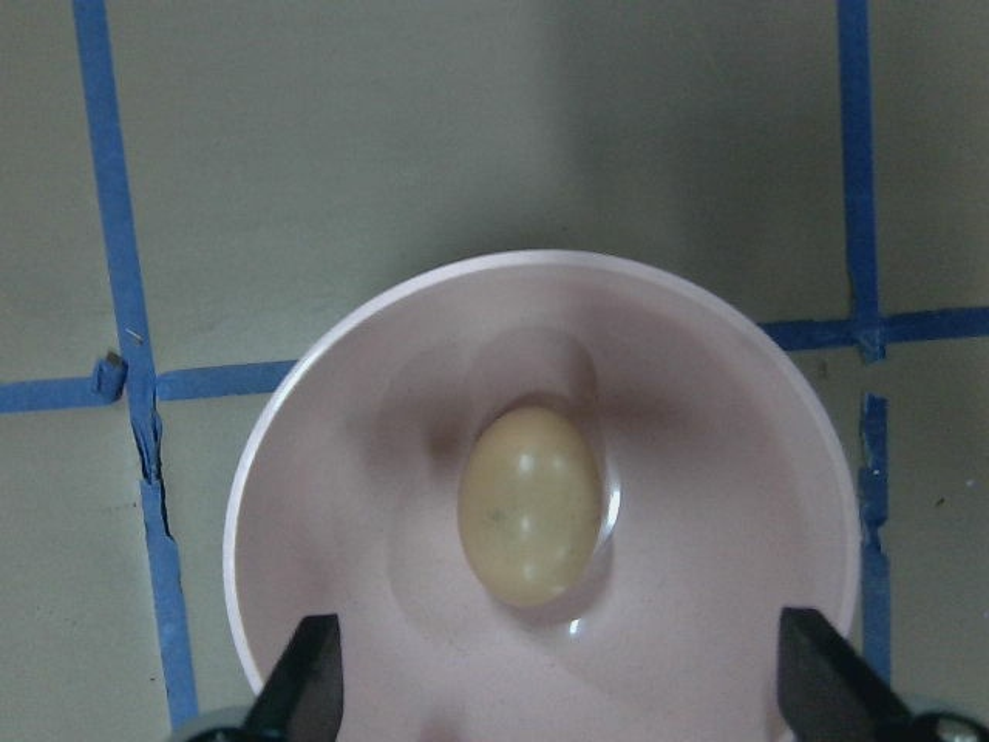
Point to the brown-tan egg. (x=529, y=503)
Any pink bowl in view? (yes/no) yes
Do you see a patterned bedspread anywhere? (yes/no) no
